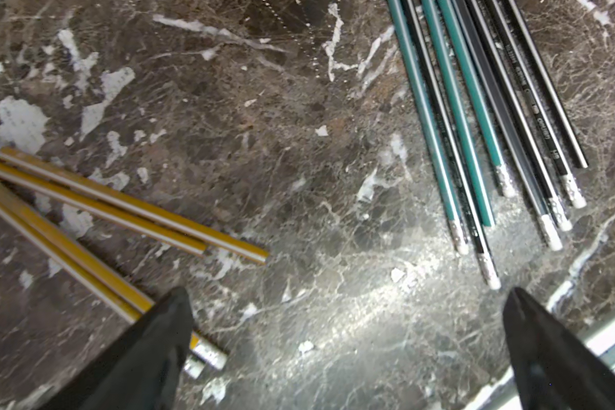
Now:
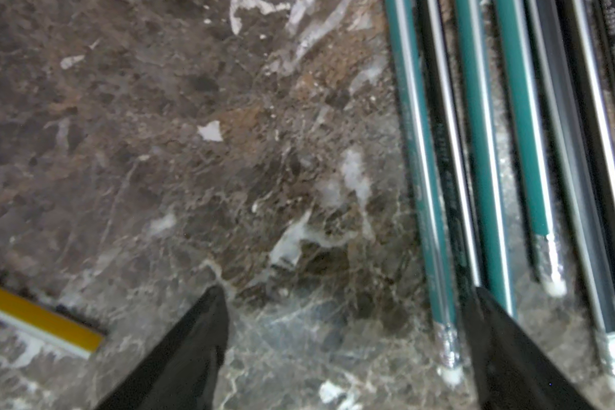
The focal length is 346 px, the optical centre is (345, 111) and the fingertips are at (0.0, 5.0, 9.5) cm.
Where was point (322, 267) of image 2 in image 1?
[385, 199]
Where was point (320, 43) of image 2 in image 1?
[373, 81]
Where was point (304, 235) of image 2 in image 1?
[374, 182]
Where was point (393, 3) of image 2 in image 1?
[408, 59]
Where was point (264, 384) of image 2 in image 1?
[359, 274]
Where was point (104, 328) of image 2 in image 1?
[267, 249]
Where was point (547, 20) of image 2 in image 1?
[481, 59]
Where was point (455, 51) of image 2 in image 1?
[441, 79]
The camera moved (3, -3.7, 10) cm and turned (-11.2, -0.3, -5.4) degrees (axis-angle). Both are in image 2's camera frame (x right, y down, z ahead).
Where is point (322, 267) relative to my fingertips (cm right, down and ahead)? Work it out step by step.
In image 1: (385, 199)
Lens distortion: small
Without the rotation = (385, 199) rotated by (11.2, 0.3, 5.4) degrees = (381, 133)
Parallax in y = 133 − 267 = -134 px
Pixels from centre = 133 − 111 = 22 px
Depth = (focal length × move down − pixels from centre × move ahead) ÷ parallax = (346 × (-3.7) − 22 × 10) ÷ (-134) = (-1280.2 − 220) ÷ (-134) = -1500.2 ÷ (-134) = 11.2 cm
Right of the camera ≈ -0.8 cm
Down from the camera ≈ 4.7 cm
From the fingertips = (right, down, depth) − fingertips = (-0.8, 4.7, 11.2) − (0.0, 5.0, 9.5) = (-0.8, -0.3, 1.7) cm
Between the fingers? no
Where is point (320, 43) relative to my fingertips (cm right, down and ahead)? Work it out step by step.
In image 1: (373, 81)
Lens distortion: small
Without the rotation = (373, 81) rotated by (11.2, 0.3, 5.4) degrees = (382, 14)
Parallax in x = 382 − 320 = 62 px
Pixels from centre = 382 − 345 = 37 px
Depth = (focal length × move right − pixels from centre × move ahead) ÷ parallax = (346 × 3 − 37 × 10) ÷ 62 = (1038 − 370) ÷ 62 = 668 ÷ 62 = 10.8 cm
Right of the camera = (x − centre x) × depth ÷ focal length = (320 − 345) × 10.8 ÷ 346 = -0.8 cm
Down from the camera = (y − centre y) × depth ÷ focal length = (43 − 111) × 10.8 ÷ 346 = -2.1 cm
From the fingertips = (right, down, depth) − fingertips = (-0.8, -2.1, 10.8) − (0.0, 5.0, 9.5) = (-0.8, -7.1, 1.3) cm
Between the fingers? no
